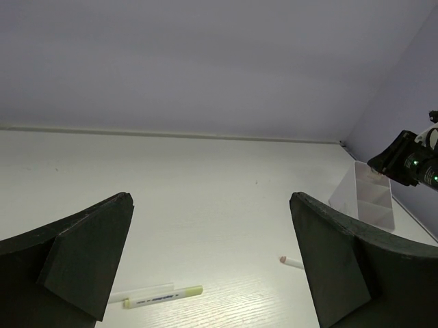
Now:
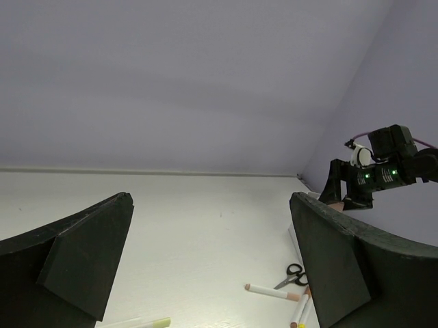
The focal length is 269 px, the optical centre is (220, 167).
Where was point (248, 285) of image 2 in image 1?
[283, 258]
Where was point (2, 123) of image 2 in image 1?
[36, 82]
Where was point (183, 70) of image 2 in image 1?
[220, 21]
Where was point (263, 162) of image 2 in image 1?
[304, 127]
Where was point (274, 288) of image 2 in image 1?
hidden
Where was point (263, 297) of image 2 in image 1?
[299, 271]
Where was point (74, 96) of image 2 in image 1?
[104, 53]
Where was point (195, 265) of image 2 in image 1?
[228, 234]
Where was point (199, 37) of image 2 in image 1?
out of view
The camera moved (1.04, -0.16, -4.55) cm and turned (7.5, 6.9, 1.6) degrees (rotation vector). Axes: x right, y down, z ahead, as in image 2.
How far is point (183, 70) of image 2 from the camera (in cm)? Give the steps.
Match in image 1: (220, 21)
Lens distortion: small
Corrected for the turn = (220, 21) rotated by (-7.5, -6.9, -1.6) degrees = (185, 63)
Shift in y = 63 - 70 = -7 px, too small to triangulate
Estimated depth: about 72.5 cm
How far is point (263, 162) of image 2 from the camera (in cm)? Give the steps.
Match in image 1: (304, 127)
Lens distortion: small
Corrected for the turn = (304, 127) rotated by (-7.5, -6.9, -1.6) degrees = (268, 161)
Shift in x = 268 - 263 = 5 px, too small to triangulate
Estimated depth: about 104.7 cm
